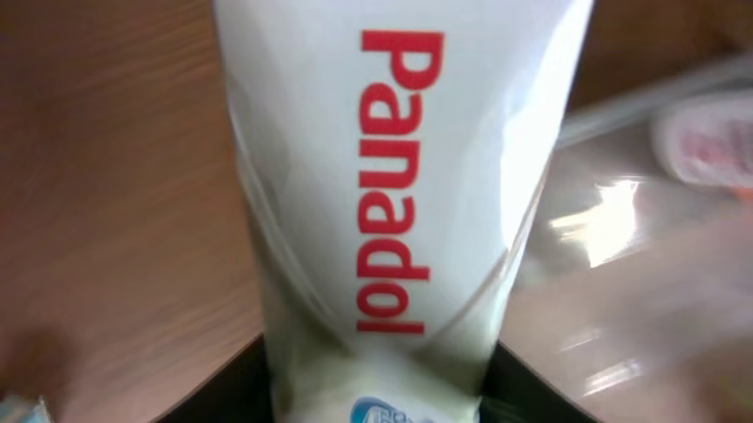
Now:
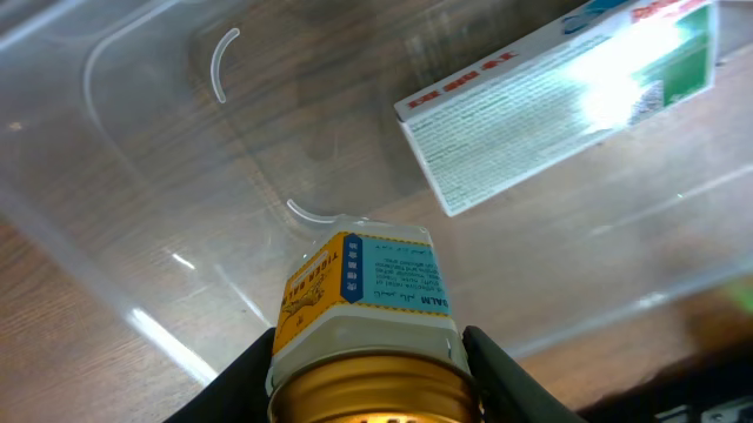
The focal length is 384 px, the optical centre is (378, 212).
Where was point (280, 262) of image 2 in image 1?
hidden
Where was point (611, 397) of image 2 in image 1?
out of view
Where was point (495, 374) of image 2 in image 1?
on the gripper
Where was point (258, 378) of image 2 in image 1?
on the gripper
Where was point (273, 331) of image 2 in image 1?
on the gripper
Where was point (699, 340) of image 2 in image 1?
out of view
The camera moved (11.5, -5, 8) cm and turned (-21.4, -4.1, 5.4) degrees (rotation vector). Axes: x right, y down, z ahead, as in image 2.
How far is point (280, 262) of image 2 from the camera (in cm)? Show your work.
Match in image 1: hidden, so can't triangulate
Depth by eye ≈ 21.3 cm
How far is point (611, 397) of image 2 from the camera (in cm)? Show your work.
Match in image 1: out of view, so can't triangulate
Depth by eye ≈ 31.5 cm
